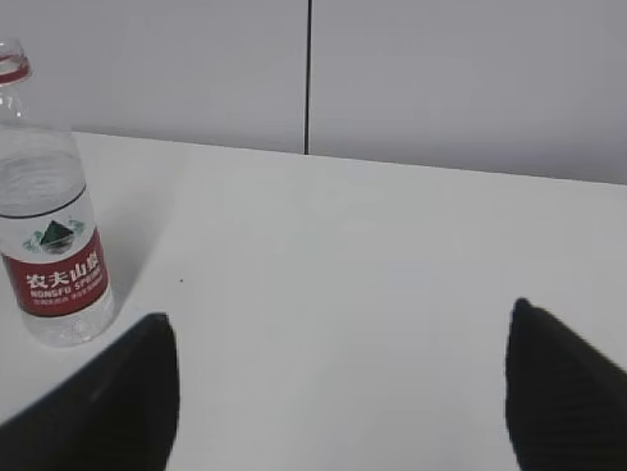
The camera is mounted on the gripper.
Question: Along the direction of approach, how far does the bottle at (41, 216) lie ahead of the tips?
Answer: 0.273 m

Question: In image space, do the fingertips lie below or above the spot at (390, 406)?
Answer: Above

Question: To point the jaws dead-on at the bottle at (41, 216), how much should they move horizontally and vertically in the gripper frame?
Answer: Left 0.188 m; down 0.093 m

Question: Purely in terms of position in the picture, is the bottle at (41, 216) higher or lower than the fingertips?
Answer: Higher

